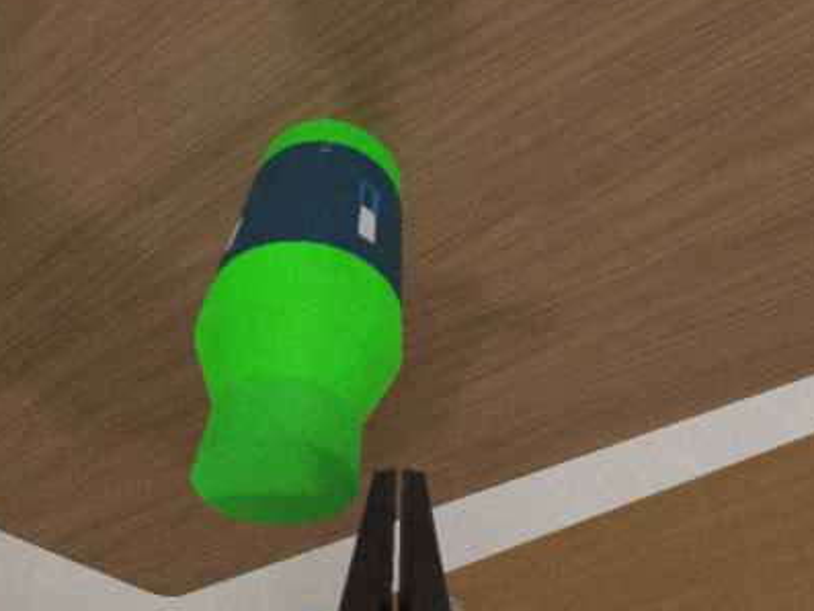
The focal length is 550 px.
* **the bottle near (302,327) left-right relation to gripper:** left
* **measured fingertip distance to the spot at (593,148) (centimeters):** 12.7
* **fingers to the bottle near (302,327) forward along the gripper's pointing direction (centimeters):** 1.9
